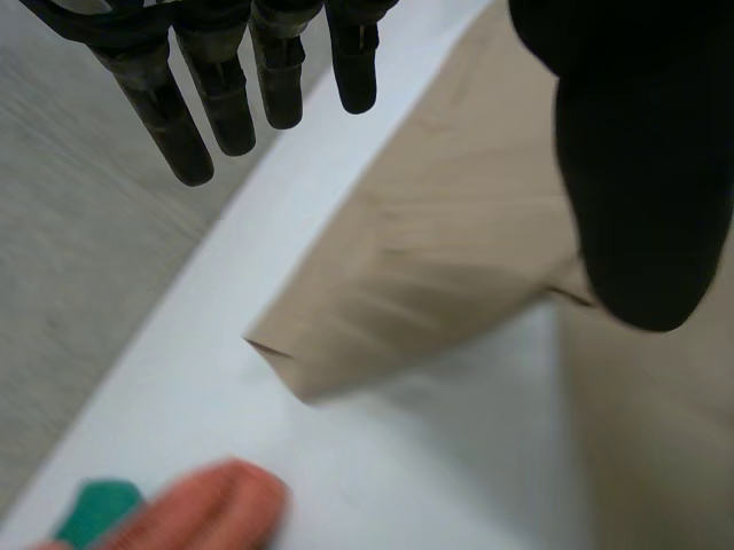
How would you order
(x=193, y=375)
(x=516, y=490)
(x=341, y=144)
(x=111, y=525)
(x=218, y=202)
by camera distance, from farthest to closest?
(x=218, y=202) > (x=341, y=144) > (x=193, y=375) > (x=111, y=525) > (x=516, y=490)

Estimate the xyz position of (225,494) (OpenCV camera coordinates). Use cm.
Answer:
(-8.9, 13.5, 27.9)

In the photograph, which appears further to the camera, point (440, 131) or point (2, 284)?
point (2, 284)

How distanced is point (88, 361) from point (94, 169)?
0.27 metres

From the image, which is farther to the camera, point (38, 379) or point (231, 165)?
point (231, 165)

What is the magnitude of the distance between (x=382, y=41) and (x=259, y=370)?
1.798 ft

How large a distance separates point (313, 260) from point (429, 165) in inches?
5.48

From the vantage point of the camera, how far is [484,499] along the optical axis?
0.21 meters

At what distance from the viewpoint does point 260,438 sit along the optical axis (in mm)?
335

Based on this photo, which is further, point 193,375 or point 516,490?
point 193,375

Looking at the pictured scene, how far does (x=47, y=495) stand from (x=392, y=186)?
21.97 inches

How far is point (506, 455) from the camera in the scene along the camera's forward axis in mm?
212

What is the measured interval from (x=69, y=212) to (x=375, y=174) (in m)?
0.43

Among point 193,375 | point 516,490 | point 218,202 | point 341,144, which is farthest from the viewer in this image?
point 218,202

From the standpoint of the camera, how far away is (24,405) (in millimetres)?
587

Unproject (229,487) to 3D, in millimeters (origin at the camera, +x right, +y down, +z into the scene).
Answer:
(-88, 133, 284)

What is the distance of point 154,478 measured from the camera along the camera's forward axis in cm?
40.0

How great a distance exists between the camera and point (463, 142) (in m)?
0.38

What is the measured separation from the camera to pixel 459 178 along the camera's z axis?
356mm

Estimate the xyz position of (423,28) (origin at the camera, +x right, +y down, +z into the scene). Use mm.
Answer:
(74, -337, 599)

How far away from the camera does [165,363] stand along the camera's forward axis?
52.9 cm

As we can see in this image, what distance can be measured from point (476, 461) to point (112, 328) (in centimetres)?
59.4

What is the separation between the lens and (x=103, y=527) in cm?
38.3
